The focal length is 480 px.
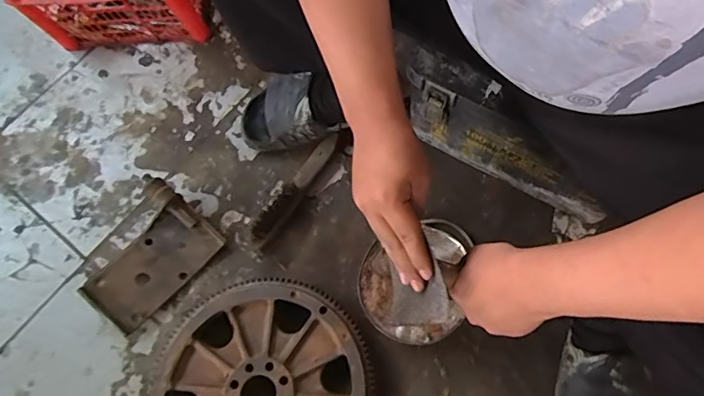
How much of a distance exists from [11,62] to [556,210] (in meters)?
0.99

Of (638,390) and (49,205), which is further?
(49,205)

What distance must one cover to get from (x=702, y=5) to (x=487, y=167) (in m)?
0.58

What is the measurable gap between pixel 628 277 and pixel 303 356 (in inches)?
20.08

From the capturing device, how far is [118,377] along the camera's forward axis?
30.52 inches

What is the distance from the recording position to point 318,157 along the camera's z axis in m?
0.83

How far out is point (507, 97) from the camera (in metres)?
0.61

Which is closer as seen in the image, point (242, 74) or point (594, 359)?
point (594, 359)

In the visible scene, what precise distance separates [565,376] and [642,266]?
17.25 inches

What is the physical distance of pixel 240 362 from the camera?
2.389ft

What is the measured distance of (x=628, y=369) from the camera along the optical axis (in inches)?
24.32

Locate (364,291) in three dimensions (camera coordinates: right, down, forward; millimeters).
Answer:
(19, 124, 645)

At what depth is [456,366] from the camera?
72.5 centimetres

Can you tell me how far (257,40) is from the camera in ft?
1.98

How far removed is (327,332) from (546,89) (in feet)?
1.60

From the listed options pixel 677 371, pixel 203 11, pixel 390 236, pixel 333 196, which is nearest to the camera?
pixel 390 236

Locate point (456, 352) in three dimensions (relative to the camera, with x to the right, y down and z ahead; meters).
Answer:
(0.163, 0.237, 0.730)

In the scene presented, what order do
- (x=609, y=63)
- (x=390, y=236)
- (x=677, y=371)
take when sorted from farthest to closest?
(x=677, y=371), (x=390, y=236), (x=609, y=63)

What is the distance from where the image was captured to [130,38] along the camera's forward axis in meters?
0.92

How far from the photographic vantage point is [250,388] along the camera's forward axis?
0.71m

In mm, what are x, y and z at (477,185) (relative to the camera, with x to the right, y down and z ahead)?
(215, -21, 795)

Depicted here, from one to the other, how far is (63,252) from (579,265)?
31.00 inches

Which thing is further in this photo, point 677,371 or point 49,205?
point 49,205
